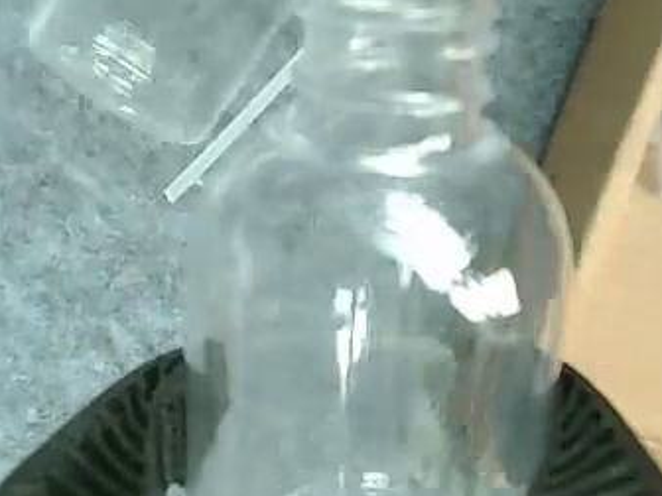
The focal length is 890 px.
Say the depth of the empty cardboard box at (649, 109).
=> 17.0 cm
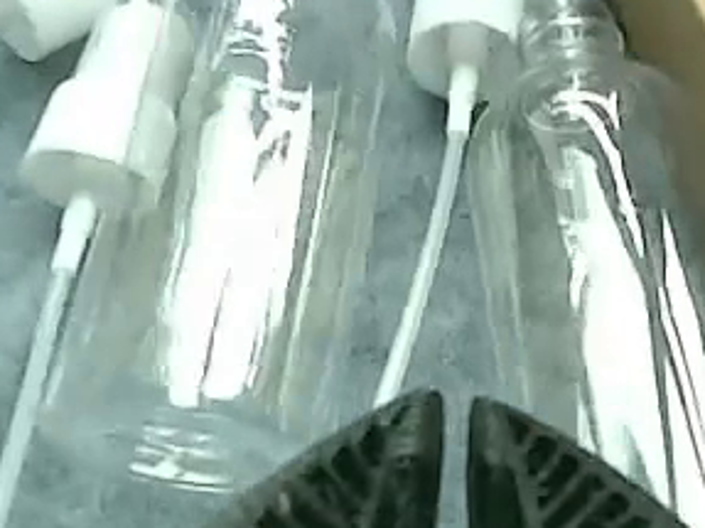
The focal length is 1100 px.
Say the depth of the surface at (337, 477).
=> 11.3 cm
